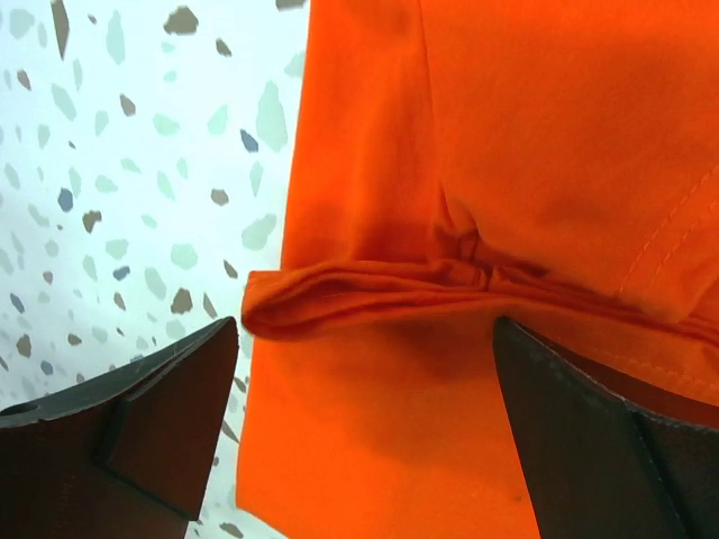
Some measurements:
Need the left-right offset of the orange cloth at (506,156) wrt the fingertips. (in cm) 4.1 right
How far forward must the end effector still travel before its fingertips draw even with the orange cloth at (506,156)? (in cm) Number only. 2.6
